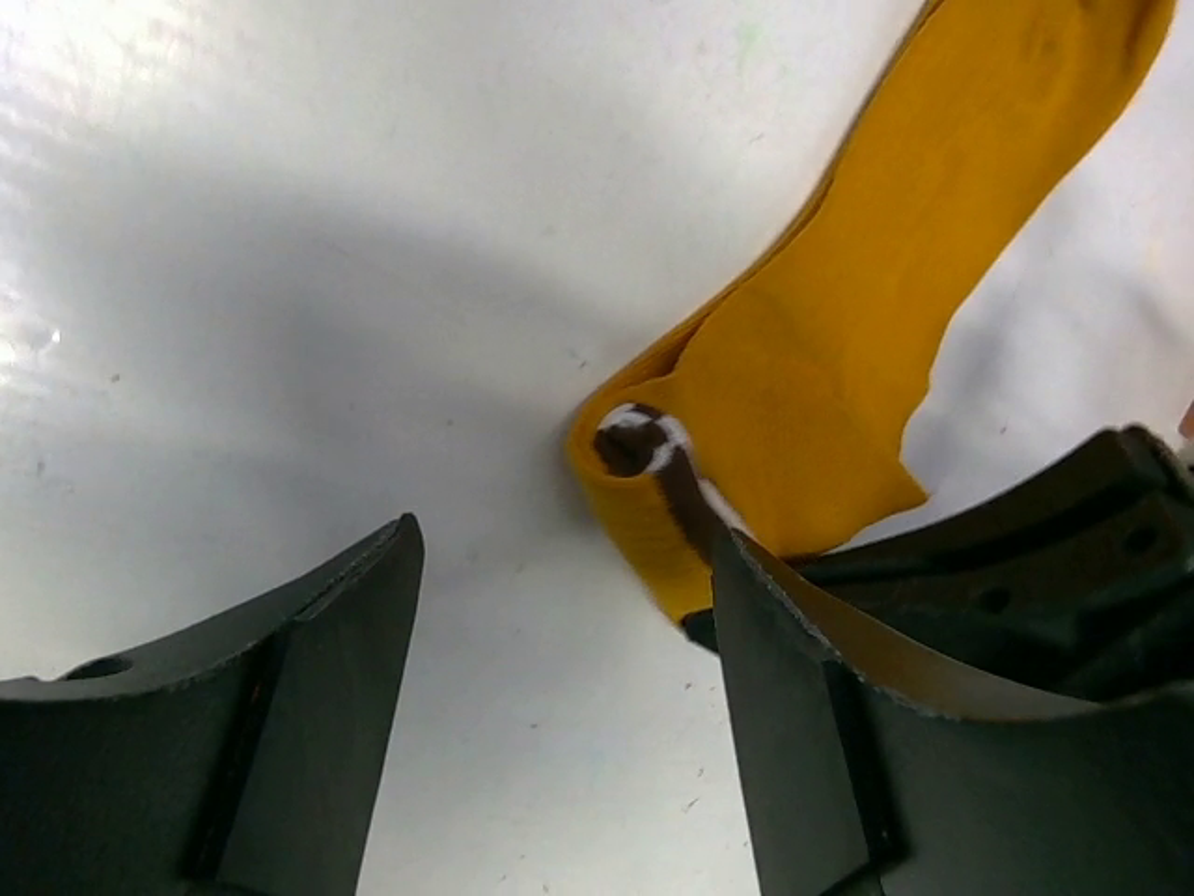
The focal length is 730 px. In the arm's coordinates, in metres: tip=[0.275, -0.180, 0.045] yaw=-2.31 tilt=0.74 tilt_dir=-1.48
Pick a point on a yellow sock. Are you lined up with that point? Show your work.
Yellow sock: pixel (793, 381)
Spot straight below the gripper: (488, 476)
Error right in the picture ≈ 0.093 m
Error up in the picture ≈ 0.013 m
Picture right, in the arm's axes = (cos(yaw), sin(yaw)) = (cos(-2.31), sin(-2.31)) = (-0.674, -0.739)
Picture up, in the arm's axes = (-sin(yaw), cos(yaw)) = (0.739, -0.674)
Move = error right × picture right + error up × picture up = 0.093 × (-0.674, -0.739) + 0.013 × (0.739, -0.674) = (-0.053, -0.077) m
Goal = tip + move = (0.275, -0.180) + (-0.053, -0.077) = (0.222, -0.257) m
Length of the move = √((-0.053)² + (-0.077)²) = 0.093 m
Lined up (within 0.02 m)? 0.093 ≥ 0.02, so no
